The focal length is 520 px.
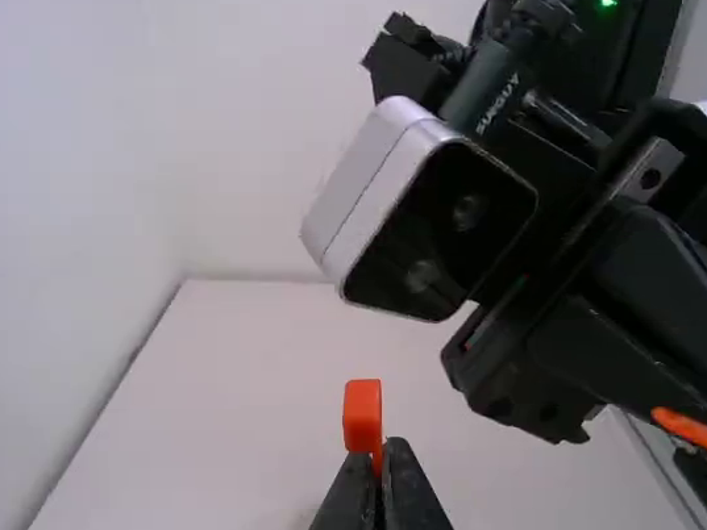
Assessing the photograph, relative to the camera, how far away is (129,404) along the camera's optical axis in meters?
0.676

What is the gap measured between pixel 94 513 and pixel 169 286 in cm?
45.9

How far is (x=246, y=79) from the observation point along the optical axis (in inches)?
33.04

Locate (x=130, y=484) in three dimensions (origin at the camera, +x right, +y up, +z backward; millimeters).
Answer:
(-242, -239, -558)

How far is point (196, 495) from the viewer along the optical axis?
546mm

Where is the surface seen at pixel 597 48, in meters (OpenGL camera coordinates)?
(0.091, 0.081, -0.189)

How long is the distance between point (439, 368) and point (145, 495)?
0.417 meters

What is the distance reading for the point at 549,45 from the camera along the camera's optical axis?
11.2 centimetres

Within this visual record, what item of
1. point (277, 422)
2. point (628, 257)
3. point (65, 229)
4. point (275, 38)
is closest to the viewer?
point (628, 257)

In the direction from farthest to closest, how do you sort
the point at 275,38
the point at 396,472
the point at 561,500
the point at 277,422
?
the point at 275,38, the point at 277,422, the point at 561,500, the point at 396,472

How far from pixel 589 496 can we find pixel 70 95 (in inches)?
29.34

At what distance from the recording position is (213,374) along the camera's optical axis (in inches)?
29.03

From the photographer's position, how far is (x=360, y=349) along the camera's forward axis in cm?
80.0

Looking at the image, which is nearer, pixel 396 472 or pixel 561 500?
pixel 396 472

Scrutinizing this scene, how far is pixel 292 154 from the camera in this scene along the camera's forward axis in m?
0.890

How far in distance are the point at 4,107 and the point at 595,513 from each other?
0.722 m

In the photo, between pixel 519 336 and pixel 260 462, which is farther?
pixel 260 462

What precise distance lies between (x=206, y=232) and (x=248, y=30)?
35.3 centimetres

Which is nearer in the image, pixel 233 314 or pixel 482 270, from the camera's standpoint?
pixel 482 270

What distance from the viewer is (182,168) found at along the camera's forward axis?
905 mm

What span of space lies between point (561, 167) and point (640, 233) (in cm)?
3.0

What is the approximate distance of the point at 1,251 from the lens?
0.497 metres

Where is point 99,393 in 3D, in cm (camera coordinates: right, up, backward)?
(-33.1, -16.9, -67.7)
